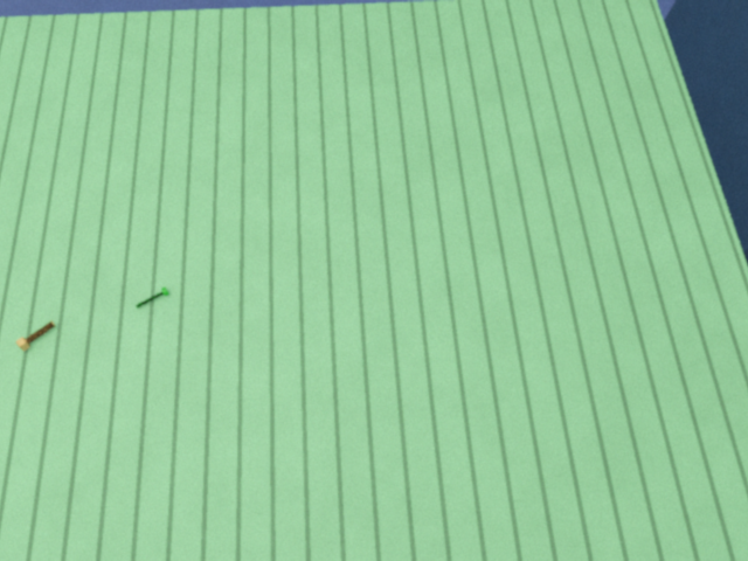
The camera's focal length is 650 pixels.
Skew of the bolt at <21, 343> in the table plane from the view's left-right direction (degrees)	41
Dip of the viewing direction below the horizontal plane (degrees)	65
